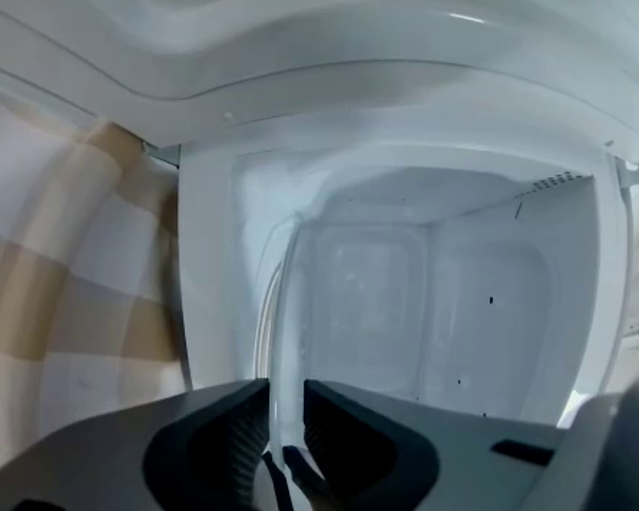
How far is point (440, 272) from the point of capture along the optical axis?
11.21 inches

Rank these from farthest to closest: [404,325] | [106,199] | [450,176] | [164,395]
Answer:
[404,325], [450,176], [164,395], [106,199]

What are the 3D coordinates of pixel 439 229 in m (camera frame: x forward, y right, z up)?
(0.277, 0.159, 0.036)

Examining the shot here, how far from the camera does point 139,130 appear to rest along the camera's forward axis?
0.062 metres

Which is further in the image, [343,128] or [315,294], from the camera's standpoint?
[315,294]

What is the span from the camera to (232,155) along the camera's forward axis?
84 millimetres

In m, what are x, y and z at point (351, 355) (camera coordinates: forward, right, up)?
(0.338, 0.057, -0.166)

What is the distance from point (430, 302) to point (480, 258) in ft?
0.431

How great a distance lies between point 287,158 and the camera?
0.302 feet

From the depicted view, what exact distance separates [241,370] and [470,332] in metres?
0.243

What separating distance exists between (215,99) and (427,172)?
0.503 feet

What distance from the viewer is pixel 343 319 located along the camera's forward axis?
34.6cm

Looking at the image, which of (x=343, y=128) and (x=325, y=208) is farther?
(x=325, y=208)

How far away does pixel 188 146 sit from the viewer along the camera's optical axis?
0.282 feet

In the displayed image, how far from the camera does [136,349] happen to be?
7.2cm

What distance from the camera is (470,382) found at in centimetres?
19.2

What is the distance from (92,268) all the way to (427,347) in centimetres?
37.8

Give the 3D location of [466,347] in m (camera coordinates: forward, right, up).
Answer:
(0.217, 0.173, -0.101)

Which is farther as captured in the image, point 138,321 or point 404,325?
point 404,325

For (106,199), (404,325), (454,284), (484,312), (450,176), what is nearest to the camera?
(106,199)

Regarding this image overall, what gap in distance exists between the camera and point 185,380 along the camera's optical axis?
0.098 metres

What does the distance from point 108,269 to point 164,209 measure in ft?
0.140

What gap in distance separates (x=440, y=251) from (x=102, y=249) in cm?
33.4
